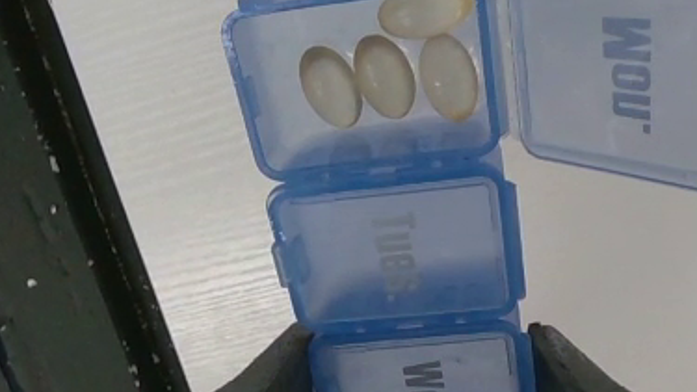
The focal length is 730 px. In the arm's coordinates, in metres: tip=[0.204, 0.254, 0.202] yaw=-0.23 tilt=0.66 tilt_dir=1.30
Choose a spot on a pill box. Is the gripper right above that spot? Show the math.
Pill box: at (383, 272)
Going straight down, the gripper lands at: (426, 335)
Offset right in the image ≈ -0.008 m
Offset up in the image ≈ 0.021 m
Image right, in the arm's axes = (cos(yaw), sin(yaw)) = (cos(-0.23), sin(-0.23)) = (0.974, -0.228)
Image up, in the arm's axes = (-sin(yaw), cos(yaw)) = (0.228, 0.974)
Move = offset right × image right + offset up × image up = -0.008 × (0.974, -0.228) + 0.021 × (0.228, 0.974) = (-0.003, 0.022) m
New position = tip + move = (0.204, 0.254) + (-0.003, 0.022) = (0.201, 0.276) m
Distance to move = √((-0.003)² + 0.022²) = 0.022 m
Lined up (within 0.02 m)? 0.022 ≥ 0.02, so no
